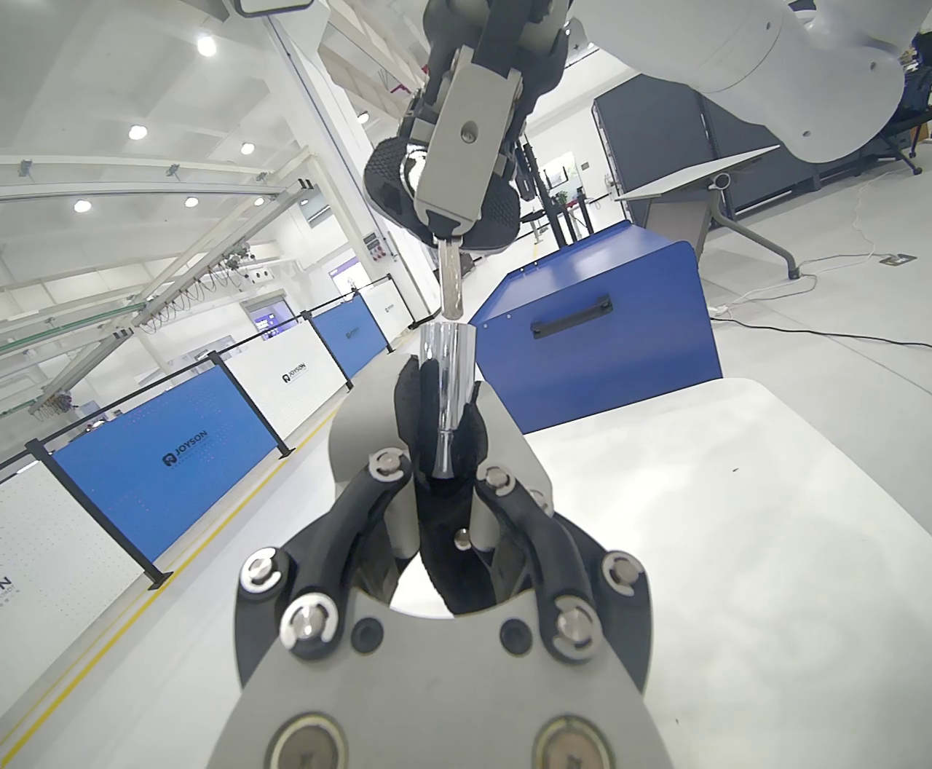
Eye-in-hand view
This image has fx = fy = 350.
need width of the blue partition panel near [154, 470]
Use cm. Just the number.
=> 93.7
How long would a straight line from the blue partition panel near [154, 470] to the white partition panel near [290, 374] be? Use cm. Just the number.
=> 162.2
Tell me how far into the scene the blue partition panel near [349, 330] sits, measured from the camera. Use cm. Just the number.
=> 499.6
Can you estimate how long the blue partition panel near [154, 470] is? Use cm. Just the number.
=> 134.2
